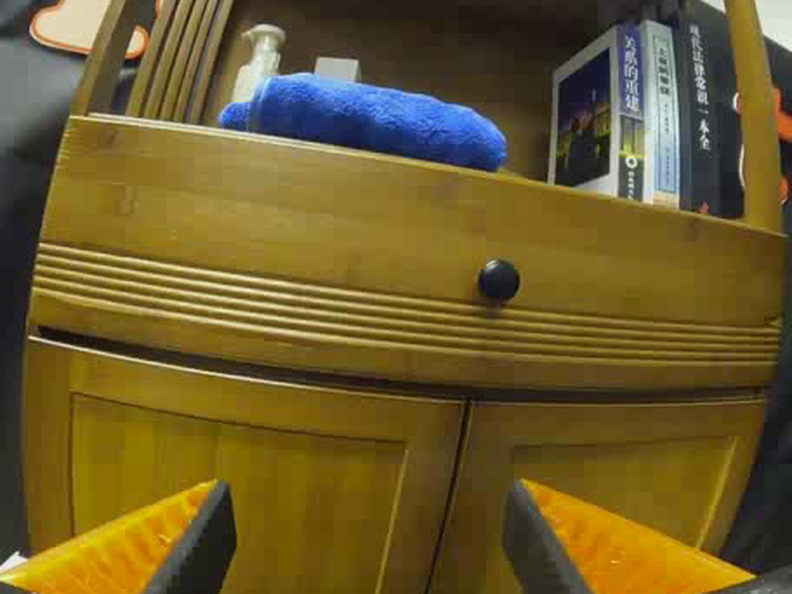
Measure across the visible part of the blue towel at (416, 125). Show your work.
Physical size ≈ 17.1 cm
Opposite edges: (254, 98), (506, 140)
Size in the image = √((506 - 254)² + (140 - 98)²) = 255 px
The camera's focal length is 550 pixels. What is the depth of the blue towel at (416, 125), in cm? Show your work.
Distance from the camera = focal length × physical size / size in the image = 550 × 17.1 / 255 = 36.9 cm
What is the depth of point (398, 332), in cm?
30.3
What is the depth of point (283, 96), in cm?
34.4
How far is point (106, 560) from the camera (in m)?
0.091
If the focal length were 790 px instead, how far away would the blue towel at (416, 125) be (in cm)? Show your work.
Distance from the camera = focal length × physical size / size in the image = 790 × 17.1 / 255 = 53.0 cm
